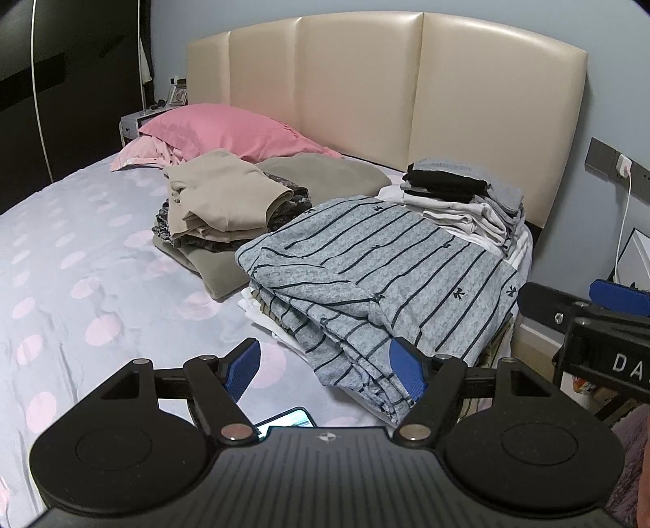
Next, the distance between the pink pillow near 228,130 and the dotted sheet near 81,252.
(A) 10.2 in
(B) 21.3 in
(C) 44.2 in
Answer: (B)
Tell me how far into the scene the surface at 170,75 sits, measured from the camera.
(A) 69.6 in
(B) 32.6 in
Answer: (A)
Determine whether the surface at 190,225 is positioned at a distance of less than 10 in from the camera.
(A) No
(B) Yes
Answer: (A)
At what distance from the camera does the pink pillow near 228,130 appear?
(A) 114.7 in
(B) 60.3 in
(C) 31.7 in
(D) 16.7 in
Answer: (C)
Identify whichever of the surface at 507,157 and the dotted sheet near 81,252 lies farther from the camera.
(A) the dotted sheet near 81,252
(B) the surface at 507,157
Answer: (B)
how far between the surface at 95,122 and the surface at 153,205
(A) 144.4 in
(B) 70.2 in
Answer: (B)
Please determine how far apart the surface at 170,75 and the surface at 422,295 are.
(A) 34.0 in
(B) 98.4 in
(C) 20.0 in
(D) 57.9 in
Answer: (B)
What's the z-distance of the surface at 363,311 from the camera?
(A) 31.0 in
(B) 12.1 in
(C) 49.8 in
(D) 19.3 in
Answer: (B)
